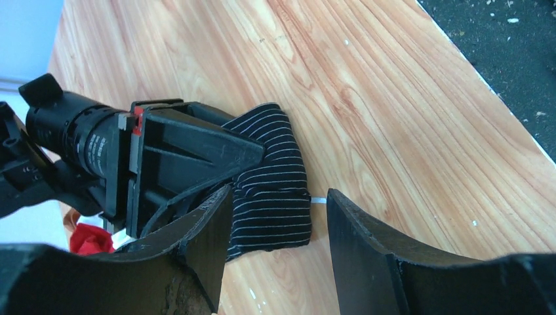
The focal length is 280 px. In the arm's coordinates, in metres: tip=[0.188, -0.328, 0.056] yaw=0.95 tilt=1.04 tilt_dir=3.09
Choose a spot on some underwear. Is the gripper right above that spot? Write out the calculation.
Underwear: at (279, 174)
Going straight down, the gripper lands at: (327, 183)
Error right in the picture: about -0.024 m
Error up in the picture: about 0.005 m
Picture right, in the arm's axes = (cos(yaw), sin(yaw)) = (cos(0.95), sin(0.95)) = (0.582, 0.813)
Picture up, in the arm's axes = (-sin(yaw), cos(yaw)) = (-0.813, 0.582)
Move = error right * picture right + error up * picture up = -0.024 * (0.582, 0.813) + 0.005 * (-0.813, 0.582) = (-0.018, -0.017) m
New position = tip + move = (0.188, -0.328) + (-0.018, -0.017) = (0.170, -0.345) m
Length of the move = sqrt((-0.018)^2 + (-0.017)^2) = 0.025 m
Lined up (within 0.02 m)? 0.025 >= 0.02, so no
